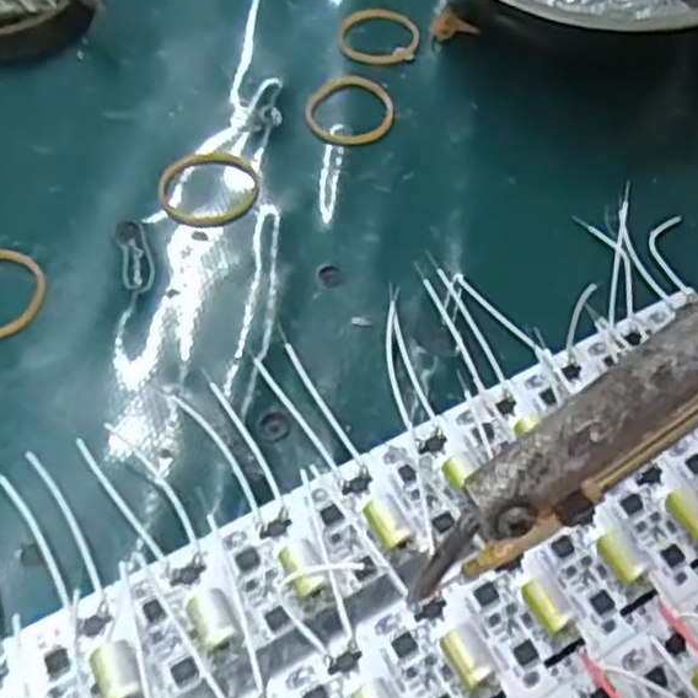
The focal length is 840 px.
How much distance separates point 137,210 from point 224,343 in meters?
0.06

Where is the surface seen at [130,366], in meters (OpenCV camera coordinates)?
(-0.059, 0.005, 0.235)

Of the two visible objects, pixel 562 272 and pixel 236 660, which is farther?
pixel 562 272

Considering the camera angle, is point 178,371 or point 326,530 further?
point 178,371

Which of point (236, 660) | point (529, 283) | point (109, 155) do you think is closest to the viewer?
point (236, 660)

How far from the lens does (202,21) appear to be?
0.32 meters

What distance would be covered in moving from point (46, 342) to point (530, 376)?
0.442 feet

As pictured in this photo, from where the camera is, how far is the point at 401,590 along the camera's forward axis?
20.0 centimetres

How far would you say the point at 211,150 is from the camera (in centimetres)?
27.7

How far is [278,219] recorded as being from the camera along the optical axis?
26.4 cm

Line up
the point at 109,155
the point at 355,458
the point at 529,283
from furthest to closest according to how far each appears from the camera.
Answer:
the point at 109,155, the point at 529,283, the point at 355,458

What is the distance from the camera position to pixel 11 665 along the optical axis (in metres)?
0.19

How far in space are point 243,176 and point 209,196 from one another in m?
0.01

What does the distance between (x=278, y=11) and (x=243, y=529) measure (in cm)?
20.8

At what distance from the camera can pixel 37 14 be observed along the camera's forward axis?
30.5 centimetres

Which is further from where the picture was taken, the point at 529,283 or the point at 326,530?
the point at 529,283

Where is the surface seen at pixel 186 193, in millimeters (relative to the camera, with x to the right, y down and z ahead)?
(-51, -49, 267)

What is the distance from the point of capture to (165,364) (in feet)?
0.77

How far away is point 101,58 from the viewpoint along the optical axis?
12.13 inches

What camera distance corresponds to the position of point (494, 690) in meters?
0.19

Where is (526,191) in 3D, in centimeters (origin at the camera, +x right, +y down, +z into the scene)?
(5.8, -5.2, 26.8)

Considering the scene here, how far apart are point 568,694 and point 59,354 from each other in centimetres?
15.7

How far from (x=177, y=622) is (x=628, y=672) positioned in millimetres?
103
